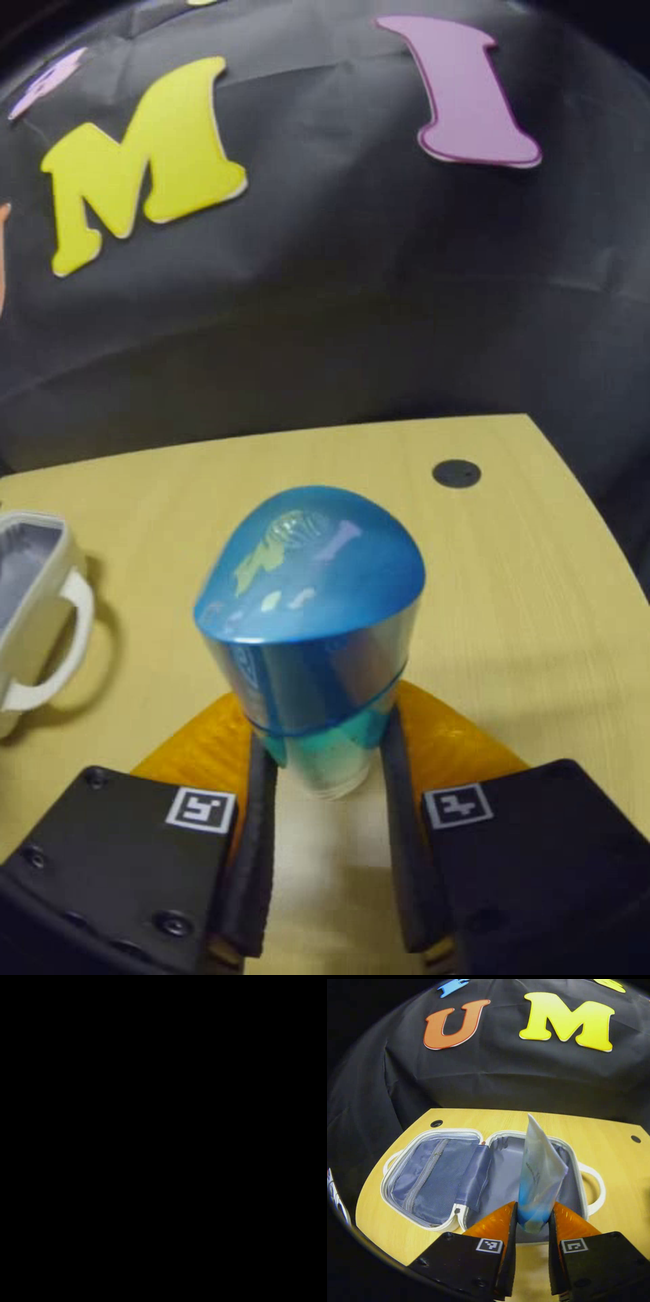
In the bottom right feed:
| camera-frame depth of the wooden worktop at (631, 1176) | 23.9cm |
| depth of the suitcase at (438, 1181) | 27.6cm |
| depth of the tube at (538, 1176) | 9.3cm |
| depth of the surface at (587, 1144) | 37.9cm |
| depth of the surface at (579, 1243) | 4.8cm |
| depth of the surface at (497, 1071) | 47.7cm |
